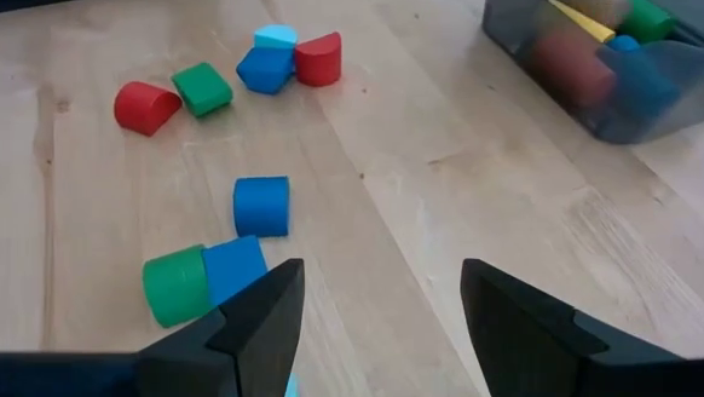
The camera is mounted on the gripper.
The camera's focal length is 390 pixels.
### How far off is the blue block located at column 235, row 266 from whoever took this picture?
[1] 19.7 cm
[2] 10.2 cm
1

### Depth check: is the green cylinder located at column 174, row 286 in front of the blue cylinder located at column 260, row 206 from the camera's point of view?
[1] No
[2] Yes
2

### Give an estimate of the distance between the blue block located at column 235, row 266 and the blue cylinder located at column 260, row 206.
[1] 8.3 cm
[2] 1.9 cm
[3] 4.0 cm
3

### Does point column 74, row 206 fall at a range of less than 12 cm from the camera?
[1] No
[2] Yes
1

